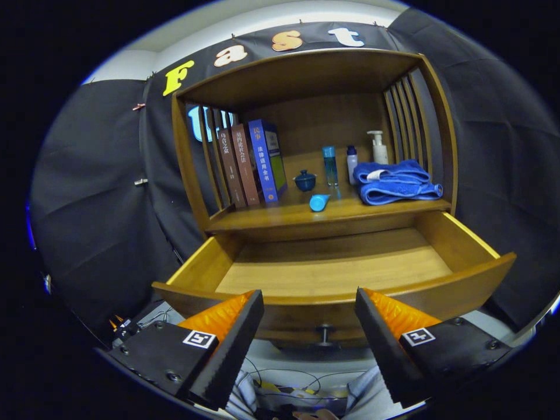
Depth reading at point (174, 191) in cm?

115.0

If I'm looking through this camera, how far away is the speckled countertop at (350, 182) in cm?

no speckled countertop visible

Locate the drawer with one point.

(334, 274)

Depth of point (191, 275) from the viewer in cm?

31.5

